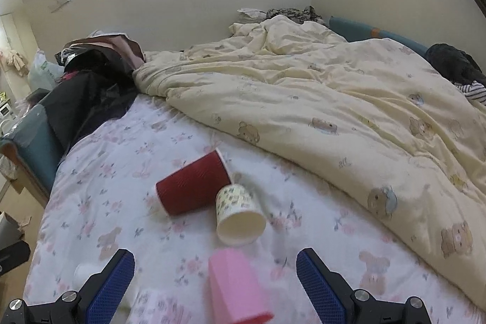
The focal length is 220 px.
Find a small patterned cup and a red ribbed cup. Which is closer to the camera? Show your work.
Small patterned cup: at (239, 216), depth ~ 28.2 cm
Red ribbed cup: at (194, 184), depth ~ 34.2 cm
Comparison: 28.2 < 34.2
Answer: small patterned cup
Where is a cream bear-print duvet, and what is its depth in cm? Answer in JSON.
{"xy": [347, 112], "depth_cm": 37.6}
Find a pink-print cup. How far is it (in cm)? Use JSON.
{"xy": [156, 319], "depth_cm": 20.7}
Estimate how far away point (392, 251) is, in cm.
22.8
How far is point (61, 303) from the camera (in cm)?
6.3
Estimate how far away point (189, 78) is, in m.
0.60
